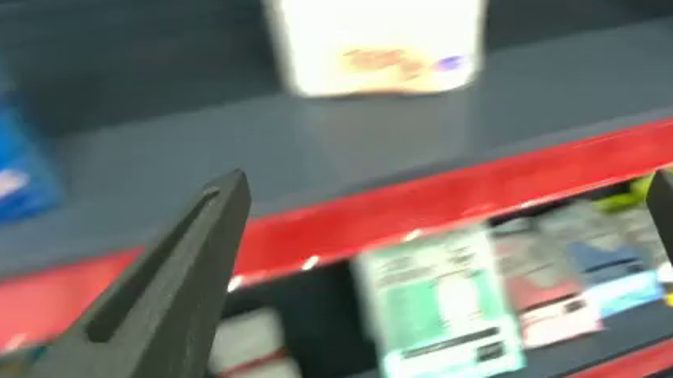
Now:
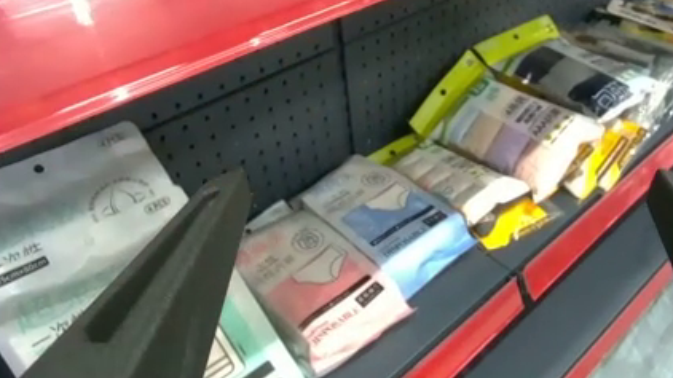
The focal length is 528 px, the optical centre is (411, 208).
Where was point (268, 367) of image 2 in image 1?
[497, 330]
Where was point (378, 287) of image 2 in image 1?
[582, 304]
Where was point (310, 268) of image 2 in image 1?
[535, 274]
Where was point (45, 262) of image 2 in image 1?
hidden
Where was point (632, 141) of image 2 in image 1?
out of view
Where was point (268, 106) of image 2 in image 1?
hidden
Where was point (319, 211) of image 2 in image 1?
[549, 235]
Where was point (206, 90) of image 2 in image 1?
hidden
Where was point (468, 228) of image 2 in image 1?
[658, 284]
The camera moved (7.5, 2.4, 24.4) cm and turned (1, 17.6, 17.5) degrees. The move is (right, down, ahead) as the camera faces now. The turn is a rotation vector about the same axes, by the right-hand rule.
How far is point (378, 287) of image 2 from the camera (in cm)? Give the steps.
Same point in image 1: (582, 304)
Lens distortion: small
Without the rotation = (582, 304) rotated by (-1, -17.6, -17.5) degrees = (438, 279)
Parallax in x = 438 − 378 = 60 px
Pixels from centre = 438 − 411 = 27 px
Depth = (focal length × move right − pixels from centre × move ahead) / parallax = (528 × 7.5 − 27 × 24.4) / 60 = (3960 − 658.8) / 60 = 3301.2 / 60 = 55.0 cm
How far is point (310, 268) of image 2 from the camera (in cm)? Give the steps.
Same point in image 1: (535, 274)
Lens distortion: small
Without the rotation = (535, 274) rotated by (-1, -17.6, -17.5) degrees = (388, 266)
Parallax in x = 388 − 310 = 78 px
Pixels from centre = 388 − 411 = -23 px
Depth = (focal length × move right − pixels from centre × move ahead) / parallax = (528 × 7.5 − (-23) × 24.4) / 78 = (3960 − (-561.2)) / 78 = 4521.2 / 78 = 58.0 cm
